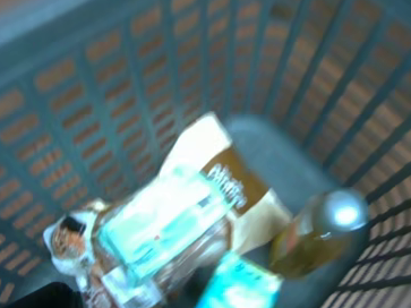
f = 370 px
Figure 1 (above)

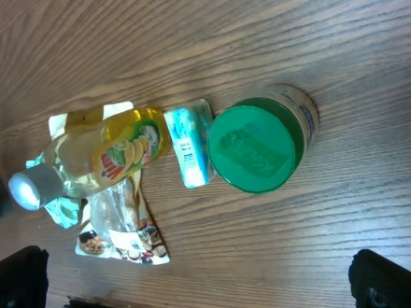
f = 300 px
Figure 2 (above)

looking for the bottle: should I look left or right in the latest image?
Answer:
left
